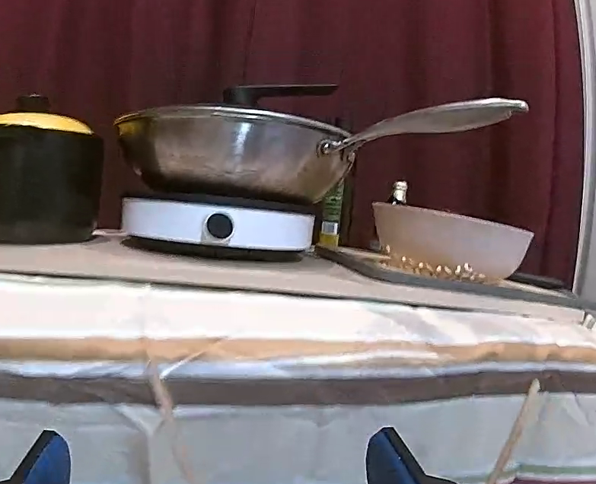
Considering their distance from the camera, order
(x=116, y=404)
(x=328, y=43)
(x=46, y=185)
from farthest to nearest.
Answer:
(x=328, y=43)
(x=46, y=185)
(x=116, y=404)

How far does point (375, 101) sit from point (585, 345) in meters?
0.656

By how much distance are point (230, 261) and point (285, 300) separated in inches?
3.86

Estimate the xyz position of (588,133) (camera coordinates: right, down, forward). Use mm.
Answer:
(754, -303, 1017)

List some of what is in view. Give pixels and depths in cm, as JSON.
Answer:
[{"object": "table", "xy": [143, 358], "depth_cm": 37.2}]

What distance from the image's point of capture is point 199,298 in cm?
44.1

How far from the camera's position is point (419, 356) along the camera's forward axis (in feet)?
1.431

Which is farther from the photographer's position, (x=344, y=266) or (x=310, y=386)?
(x=344, y=266)

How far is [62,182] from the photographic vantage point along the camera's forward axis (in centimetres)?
53.0

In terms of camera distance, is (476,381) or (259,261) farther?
(259,261)

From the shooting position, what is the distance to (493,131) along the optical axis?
1.026 metres

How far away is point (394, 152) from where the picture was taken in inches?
39.24

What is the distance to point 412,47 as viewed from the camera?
0.979m

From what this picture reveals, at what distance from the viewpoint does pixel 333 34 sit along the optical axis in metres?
0.920

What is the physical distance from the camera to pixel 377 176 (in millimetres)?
991

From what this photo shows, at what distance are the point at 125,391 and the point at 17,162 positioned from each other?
318mm

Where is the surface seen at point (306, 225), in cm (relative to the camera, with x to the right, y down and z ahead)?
(1.1, -2.1, 58.5)

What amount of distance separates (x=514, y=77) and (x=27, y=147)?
980mm
